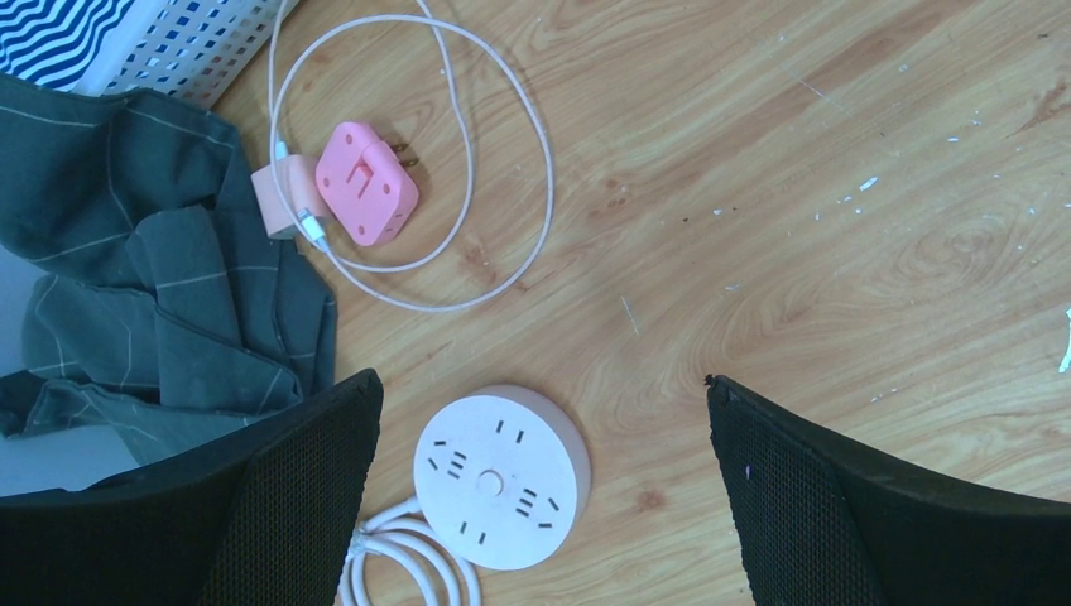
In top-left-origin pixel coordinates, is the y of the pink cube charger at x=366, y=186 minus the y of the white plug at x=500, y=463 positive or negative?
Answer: negative
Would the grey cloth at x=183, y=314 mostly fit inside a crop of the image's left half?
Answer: yes
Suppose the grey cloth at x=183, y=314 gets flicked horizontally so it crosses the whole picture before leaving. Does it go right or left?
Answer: right
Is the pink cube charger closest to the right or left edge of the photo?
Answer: left
